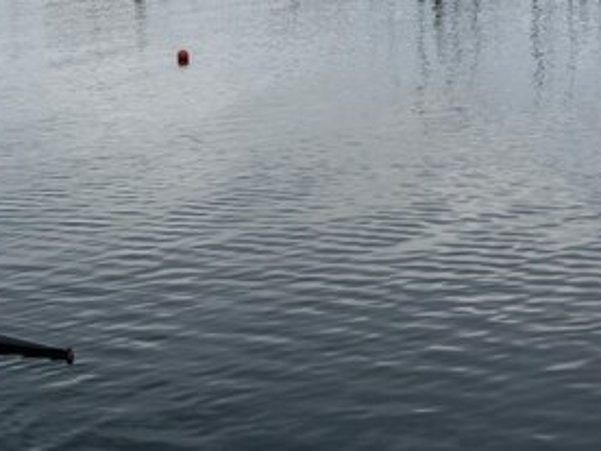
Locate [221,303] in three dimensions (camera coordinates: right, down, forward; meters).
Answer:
(-3.02, 3.00, 51.26)

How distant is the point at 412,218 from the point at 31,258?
60.2 ft

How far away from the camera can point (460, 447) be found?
116ft

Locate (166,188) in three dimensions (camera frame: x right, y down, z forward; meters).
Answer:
(-7.69, -2.14, 77.51)

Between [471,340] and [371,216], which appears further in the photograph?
[371,216]

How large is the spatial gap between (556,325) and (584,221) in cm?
1835

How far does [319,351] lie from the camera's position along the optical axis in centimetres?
4450

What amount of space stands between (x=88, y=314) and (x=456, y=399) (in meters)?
17.0

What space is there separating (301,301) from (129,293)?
7.25 meters

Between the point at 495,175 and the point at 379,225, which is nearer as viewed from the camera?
the point at 379,225

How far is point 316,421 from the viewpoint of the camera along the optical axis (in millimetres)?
37745

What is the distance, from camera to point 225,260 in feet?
192

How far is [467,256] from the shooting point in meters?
56.9

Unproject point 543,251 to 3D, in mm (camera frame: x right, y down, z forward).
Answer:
(10553, 1139, 57203)

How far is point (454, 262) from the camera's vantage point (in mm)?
55938

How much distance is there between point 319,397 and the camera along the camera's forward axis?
3978 cm

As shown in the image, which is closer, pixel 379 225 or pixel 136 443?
pixel 136 443

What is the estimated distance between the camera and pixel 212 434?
1453 inches

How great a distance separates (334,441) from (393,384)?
500cm

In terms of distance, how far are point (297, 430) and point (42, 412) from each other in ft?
25.3

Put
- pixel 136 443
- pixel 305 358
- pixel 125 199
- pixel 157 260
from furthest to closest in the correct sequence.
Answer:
pixel 125 199
pixel 157 260
pixel 305 358
pixel 136 443

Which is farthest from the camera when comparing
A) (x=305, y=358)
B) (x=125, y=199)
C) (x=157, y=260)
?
(x=125, y=199)

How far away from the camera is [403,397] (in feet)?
129
